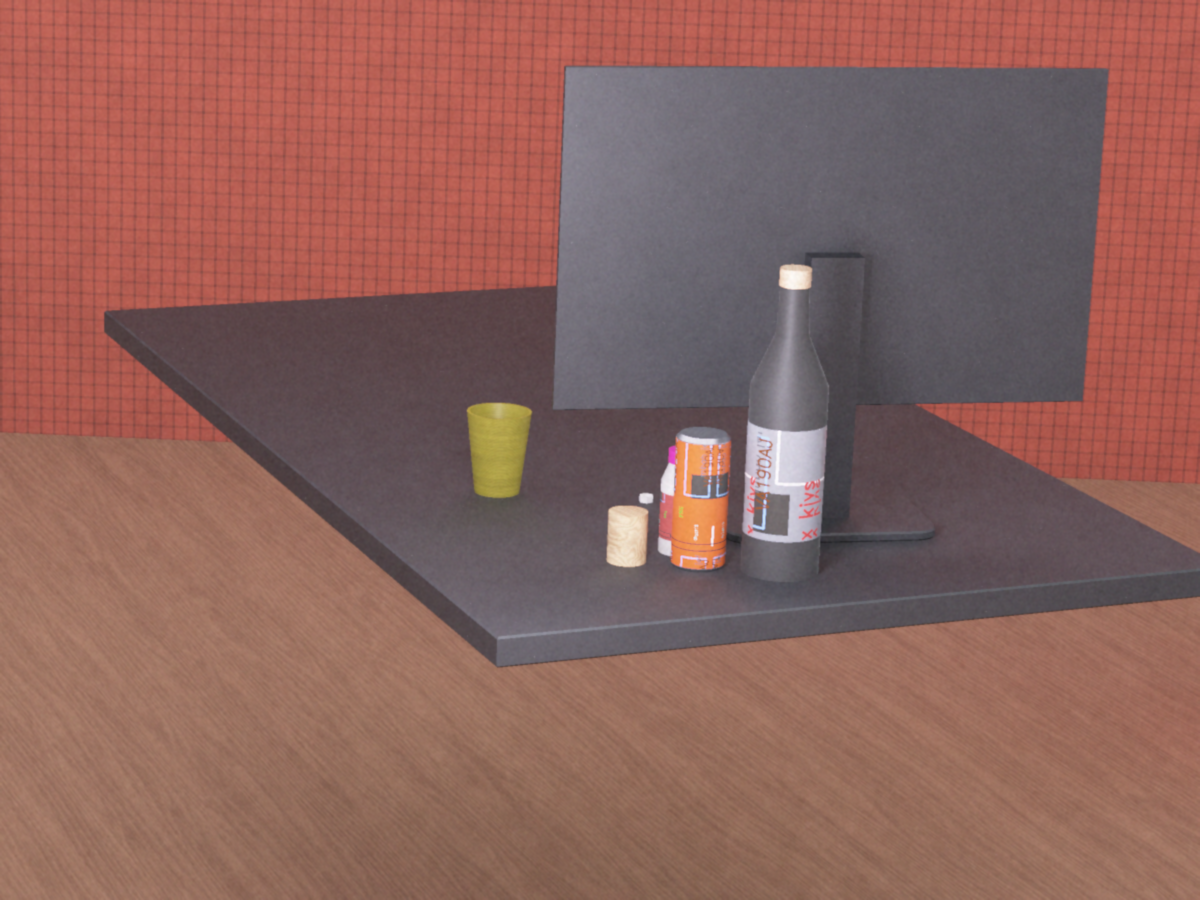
line length the monitor located at (848, 192) to the spot at (84, 661): 2.1 m
the monitor located at (848, 192) camera distance: 3.5 m
less depth (the cylinder located at (627, 536) vs the spot at (359, 140)): the cylinder located at (627, 536)
